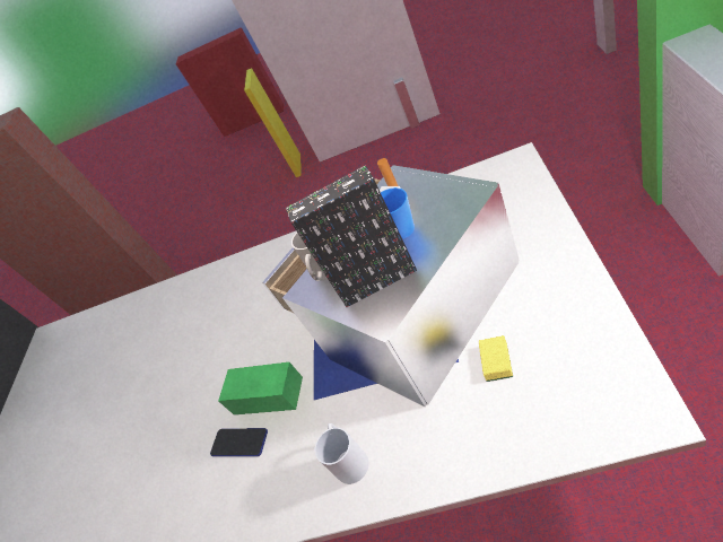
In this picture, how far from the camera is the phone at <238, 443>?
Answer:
Roughly 142 centimetres from the viewpoint.
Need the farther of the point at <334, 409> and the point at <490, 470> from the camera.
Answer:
Looks like the point at <334, 409>.
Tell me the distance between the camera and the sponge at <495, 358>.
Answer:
Looks like 127 centimetres.
